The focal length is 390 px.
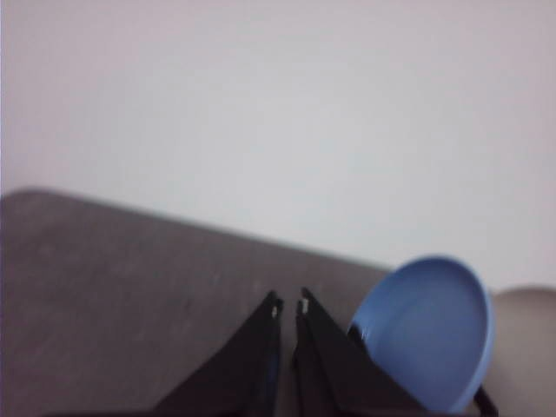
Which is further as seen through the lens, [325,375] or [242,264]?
[242,264]

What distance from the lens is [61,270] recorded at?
540 mm

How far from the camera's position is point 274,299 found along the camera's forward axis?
119 mm

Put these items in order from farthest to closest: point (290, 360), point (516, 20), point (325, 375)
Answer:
1. point (516, 20)
2. point (290, 360)
3. point (325, 375)

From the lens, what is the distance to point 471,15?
66.7 centimetres

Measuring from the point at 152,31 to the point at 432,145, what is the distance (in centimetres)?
53.5

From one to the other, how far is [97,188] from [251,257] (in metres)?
0.326

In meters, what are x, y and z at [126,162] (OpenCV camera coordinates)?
(-0.308, -0.085, 0.748)

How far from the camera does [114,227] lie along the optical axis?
70.3cm

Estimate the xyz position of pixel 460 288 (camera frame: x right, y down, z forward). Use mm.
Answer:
(170, 81, 396)

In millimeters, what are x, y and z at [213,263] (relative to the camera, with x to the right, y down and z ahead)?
(-131, 96, 677)

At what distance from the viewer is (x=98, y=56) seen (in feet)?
2.235

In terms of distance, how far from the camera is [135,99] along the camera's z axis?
2.318 ft

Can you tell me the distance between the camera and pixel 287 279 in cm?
70.1

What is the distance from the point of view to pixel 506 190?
77.7 centimetres

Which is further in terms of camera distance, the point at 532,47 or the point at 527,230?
the point at 527,230

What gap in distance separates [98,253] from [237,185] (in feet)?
0.902

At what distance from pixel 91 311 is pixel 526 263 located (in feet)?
2.711

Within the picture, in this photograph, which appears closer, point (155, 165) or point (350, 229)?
point (155, 165)

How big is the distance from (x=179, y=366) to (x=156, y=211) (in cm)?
41.0

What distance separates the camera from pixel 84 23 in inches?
26.07

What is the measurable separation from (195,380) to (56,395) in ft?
1.206

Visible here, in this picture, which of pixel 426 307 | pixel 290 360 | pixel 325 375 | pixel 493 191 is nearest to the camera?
pixel 325 375
